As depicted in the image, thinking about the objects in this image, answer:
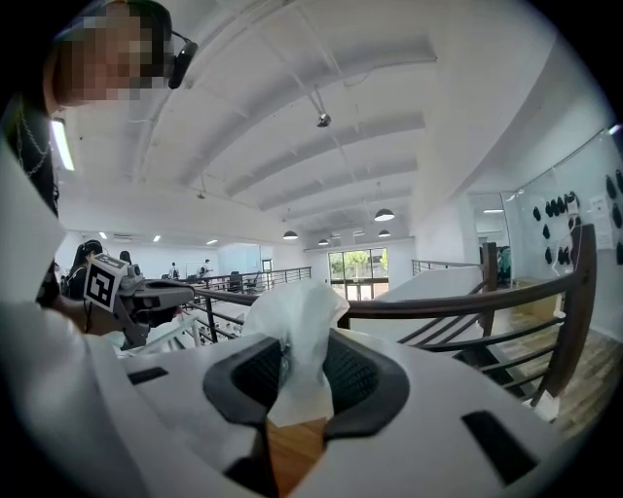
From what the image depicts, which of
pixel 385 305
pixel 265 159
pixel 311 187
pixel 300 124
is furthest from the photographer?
pixel 311 187

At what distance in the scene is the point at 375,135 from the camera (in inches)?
90.86

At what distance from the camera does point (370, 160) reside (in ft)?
10.569

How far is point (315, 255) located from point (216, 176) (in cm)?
514.4

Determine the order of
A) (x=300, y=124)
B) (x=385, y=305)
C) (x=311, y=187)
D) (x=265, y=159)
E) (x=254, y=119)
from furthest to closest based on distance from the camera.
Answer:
1. (x=311, y=187)
2. (x=265, y=159)
3. (x=300, y=124)
4. (x=254, y=119)
5. (x=385, y=305)

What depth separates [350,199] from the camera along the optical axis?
5.044 meters

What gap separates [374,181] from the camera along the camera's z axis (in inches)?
154.88

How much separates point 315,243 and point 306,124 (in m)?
5.018

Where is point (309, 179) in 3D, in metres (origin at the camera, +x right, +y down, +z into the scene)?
(-0.070, -2.081, 4.053)

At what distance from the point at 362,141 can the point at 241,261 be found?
6.022 meters

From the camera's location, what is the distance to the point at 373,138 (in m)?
2.470

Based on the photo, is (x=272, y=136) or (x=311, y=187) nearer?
(x=272, y=136)

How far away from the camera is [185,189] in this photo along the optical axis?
302.5 centimetres

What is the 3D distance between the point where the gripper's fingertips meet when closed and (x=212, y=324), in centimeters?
167.1

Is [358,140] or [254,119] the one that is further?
[358,140]

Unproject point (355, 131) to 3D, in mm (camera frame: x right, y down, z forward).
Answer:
(878, -2357, 2386)

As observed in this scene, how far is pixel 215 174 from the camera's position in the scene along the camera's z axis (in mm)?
3129

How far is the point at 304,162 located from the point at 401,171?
8.463 feet

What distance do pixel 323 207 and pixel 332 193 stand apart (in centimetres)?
87.4

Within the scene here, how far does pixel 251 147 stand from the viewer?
2.563 m

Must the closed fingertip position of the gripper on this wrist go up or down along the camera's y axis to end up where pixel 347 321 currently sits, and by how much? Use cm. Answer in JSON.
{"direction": "down", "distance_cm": 27.8}

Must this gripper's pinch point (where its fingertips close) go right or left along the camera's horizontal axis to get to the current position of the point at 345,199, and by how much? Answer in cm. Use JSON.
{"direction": "right", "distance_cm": 122.6}

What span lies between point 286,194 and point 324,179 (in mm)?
1403

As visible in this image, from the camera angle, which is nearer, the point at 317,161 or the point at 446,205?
the point at 446,205

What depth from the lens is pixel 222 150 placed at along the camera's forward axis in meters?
2.187

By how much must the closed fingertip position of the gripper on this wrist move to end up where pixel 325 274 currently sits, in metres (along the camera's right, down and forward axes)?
(0.682, 1.113, 6.830)

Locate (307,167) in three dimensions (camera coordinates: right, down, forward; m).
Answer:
(-0.111, -2.124, 3.479)
